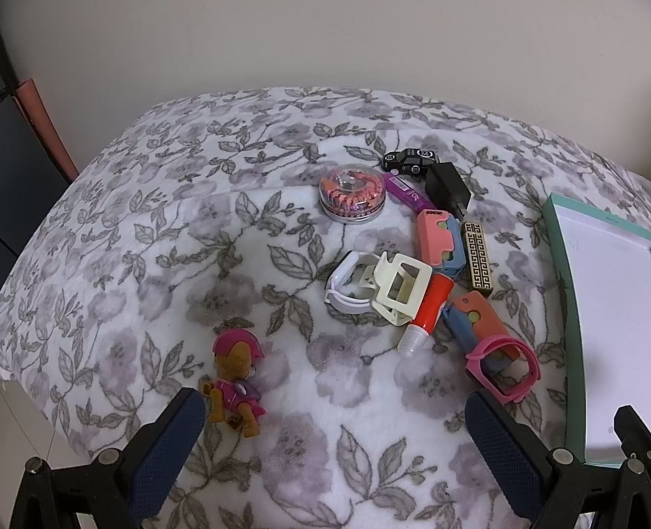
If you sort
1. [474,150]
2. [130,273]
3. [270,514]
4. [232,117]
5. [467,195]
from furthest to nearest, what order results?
1. [232,117]
2. [474,150]
3. [130,273]
4. [467,195]
5. [270,514]

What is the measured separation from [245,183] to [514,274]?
33.6 cm

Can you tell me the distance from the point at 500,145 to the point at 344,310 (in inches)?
14.04

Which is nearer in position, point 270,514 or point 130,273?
point 270,514

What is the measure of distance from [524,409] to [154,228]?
0.45m

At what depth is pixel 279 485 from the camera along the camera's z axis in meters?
0.18

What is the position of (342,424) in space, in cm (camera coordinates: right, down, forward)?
(1.3, 11.9, 20.9)

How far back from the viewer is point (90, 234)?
0.39 m

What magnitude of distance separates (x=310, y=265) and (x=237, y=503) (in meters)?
0.22

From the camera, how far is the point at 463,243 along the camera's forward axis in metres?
0.28

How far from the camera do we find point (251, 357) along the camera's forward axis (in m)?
0.22

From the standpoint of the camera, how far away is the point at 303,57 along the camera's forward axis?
1.721ft

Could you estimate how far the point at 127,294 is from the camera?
30.4 centimetres

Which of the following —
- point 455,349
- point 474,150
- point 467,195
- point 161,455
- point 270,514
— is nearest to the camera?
point 161,455

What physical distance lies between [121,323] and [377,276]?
274 millimetres

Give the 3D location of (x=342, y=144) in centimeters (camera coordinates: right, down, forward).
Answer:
(2.3, -16.9, 40.8)

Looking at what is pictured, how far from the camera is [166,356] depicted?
0.26m

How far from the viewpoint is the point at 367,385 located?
0.23 meters

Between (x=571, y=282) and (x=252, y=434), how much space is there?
1.007 ft

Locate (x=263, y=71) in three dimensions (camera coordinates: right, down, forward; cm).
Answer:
(-13.7, -42.7, 57.2)

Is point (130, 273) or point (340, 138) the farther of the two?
point (340, 138)

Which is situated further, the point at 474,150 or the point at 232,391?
the point at 474,150

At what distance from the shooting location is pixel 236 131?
47.9cm
